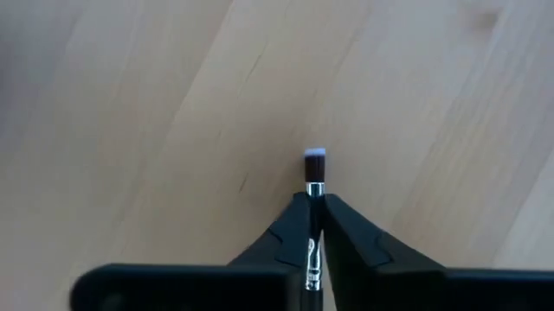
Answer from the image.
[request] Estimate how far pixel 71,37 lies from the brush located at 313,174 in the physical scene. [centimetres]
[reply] Approximately 9.0 cm.
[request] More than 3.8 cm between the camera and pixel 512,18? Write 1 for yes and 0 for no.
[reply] 1
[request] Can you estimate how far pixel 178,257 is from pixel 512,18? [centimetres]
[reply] About 14.2 cm.
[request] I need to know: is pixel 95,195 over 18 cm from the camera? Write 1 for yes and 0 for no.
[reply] 0
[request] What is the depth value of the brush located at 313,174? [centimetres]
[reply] Around 9.7 cm.
